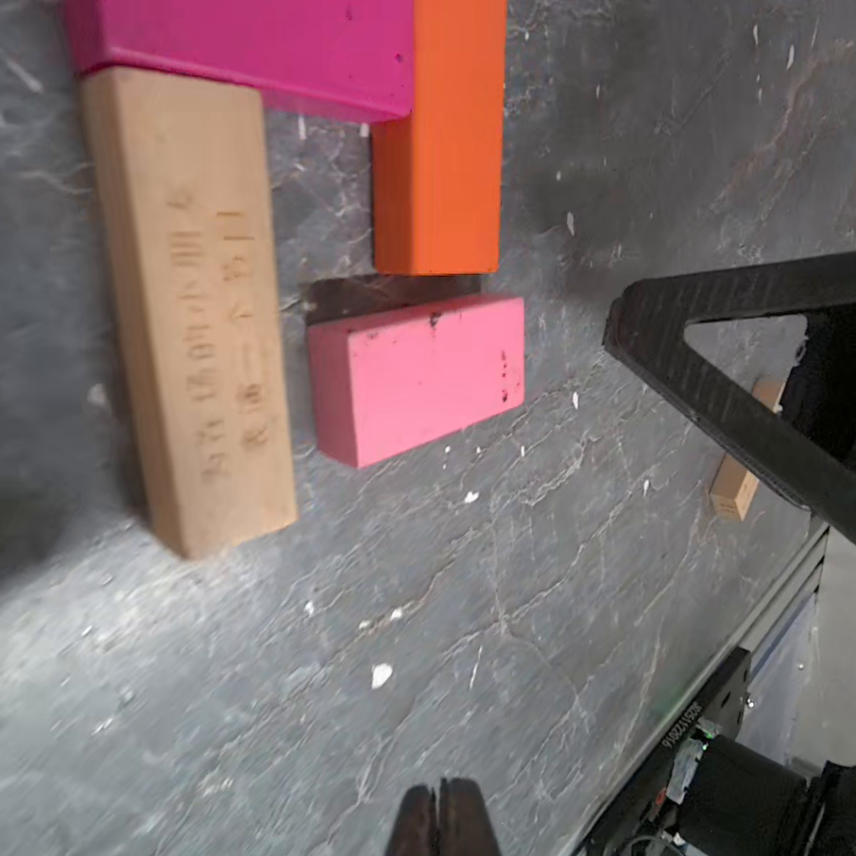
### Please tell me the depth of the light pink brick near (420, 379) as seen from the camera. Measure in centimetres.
Somewhere near 14.5 centimetres.

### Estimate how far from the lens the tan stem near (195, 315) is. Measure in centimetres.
About 10.5 centimetres.

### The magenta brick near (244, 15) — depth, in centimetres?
That's 10.0 centimetres.

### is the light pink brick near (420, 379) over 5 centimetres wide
no

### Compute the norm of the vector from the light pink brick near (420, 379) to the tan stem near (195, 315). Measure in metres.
Approximately 0.054 metres.

